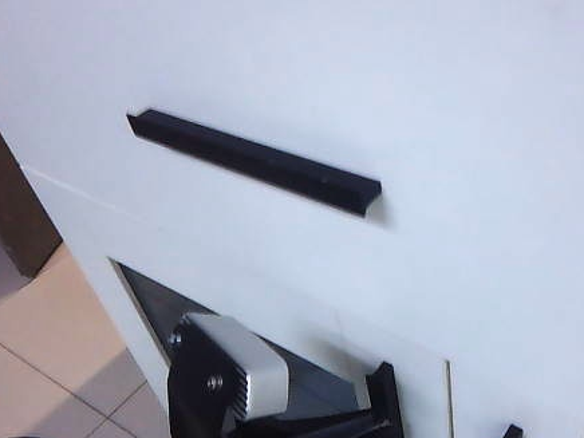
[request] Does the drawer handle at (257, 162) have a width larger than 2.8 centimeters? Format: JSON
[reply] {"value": false}
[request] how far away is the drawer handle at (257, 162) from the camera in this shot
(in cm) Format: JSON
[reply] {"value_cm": 26.8}
